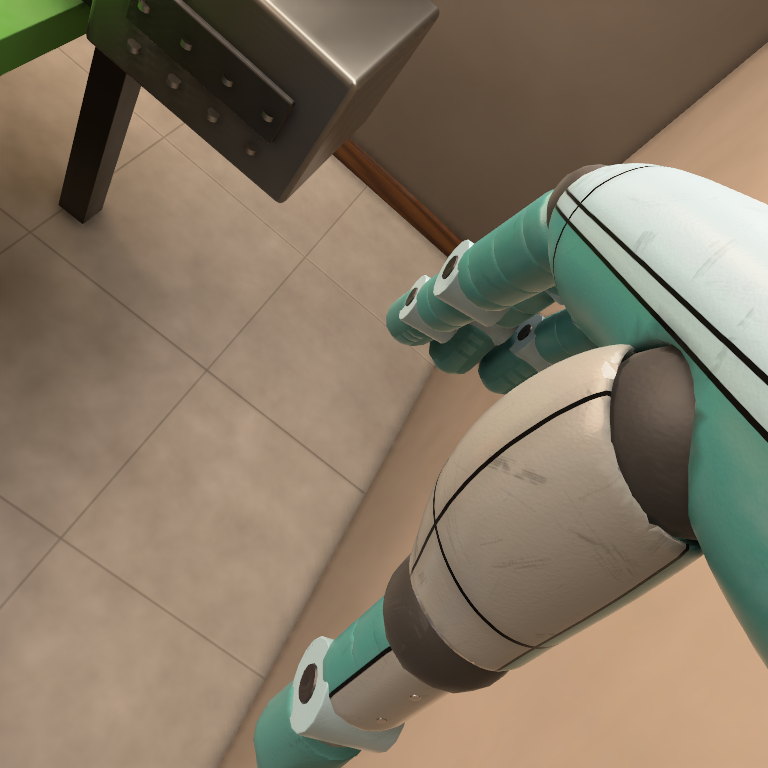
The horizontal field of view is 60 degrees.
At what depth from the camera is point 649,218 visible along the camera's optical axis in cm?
10.4

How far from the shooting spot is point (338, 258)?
1.980 meters

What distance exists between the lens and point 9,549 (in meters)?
1.232

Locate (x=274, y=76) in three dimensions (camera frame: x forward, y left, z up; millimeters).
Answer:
(763, 126, 355)

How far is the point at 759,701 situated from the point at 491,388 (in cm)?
41.2

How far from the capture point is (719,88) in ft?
5.110

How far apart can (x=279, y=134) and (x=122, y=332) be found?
0.875 meters

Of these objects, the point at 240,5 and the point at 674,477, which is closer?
the point at 674,477

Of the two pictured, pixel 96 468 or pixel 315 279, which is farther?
pixel 315 279

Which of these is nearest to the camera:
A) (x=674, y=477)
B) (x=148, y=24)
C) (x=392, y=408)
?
(x=674, y=477)

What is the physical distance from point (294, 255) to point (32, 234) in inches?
26.33

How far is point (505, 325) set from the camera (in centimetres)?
22.7

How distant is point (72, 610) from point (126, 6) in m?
1.028

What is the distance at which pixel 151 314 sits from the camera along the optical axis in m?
1.582

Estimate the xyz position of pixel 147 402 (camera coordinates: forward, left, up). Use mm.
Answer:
(1487, 532, -42)

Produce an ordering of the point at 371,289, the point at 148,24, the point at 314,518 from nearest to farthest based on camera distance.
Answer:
1. the point at 148,24
2. the point at 314,518
3. the point at 371,289

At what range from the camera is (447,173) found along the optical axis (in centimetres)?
205.3

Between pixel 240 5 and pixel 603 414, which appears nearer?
pixel 603 414

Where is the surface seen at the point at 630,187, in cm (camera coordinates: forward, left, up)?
(11.4, -4.3, 3.4)

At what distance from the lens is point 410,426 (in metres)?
1.768

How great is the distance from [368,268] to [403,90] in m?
0.522

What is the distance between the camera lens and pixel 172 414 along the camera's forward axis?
4.943 feet

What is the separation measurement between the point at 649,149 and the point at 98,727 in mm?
1777
